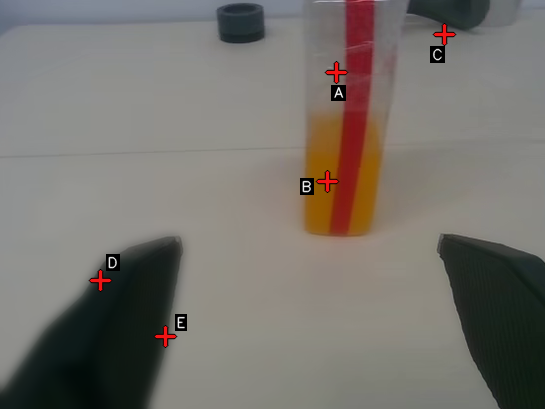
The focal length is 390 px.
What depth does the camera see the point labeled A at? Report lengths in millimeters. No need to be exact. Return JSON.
{"result_mm": 173}
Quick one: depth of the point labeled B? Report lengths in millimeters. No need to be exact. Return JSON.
{"result_mm": 207}
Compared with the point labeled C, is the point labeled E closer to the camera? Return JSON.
{"result": true}
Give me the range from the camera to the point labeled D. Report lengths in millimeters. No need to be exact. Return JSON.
{"result_mm": 72}
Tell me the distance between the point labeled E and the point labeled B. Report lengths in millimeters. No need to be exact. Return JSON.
{"result_mm": 138}
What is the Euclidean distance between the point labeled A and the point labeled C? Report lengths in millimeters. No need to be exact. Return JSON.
{"result_mm": 422}
